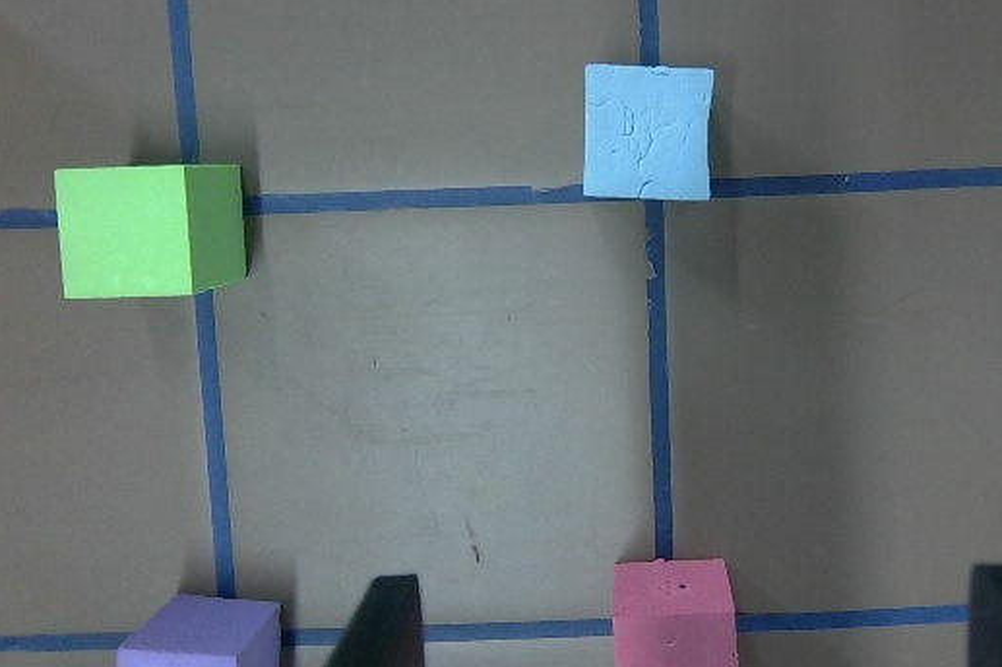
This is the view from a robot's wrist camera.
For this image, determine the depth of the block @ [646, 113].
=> 406 mm.
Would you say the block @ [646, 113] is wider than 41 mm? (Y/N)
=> Y.
